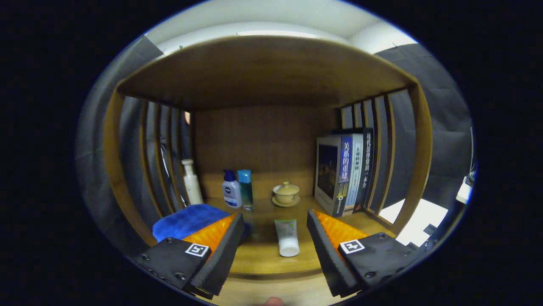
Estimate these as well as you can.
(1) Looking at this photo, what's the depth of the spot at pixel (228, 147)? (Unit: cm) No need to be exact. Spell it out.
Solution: Forty-four centimetres.
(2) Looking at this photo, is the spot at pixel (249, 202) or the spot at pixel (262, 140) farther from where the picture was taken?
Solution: The spot at pixel (262, 140).
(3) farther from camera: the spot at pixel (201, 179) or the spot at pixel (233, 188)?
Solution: The spot at pixel (201, 179).
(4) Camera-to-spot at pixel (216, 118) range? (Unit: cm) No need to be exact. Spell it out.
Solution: Forty-two centimetres.
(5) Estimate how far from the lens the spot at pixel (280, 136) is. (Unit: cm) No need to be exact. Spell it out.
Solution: Forty-five centimetres.
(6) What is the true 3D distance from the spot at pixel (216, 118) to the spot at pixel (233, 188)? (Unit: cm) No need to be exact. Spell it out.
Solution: Twenty-seven centimetres.
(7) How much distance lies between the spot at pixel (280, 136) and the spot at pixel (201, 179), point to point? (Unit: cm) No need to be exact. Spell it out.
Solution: Thirty-four centimetres.
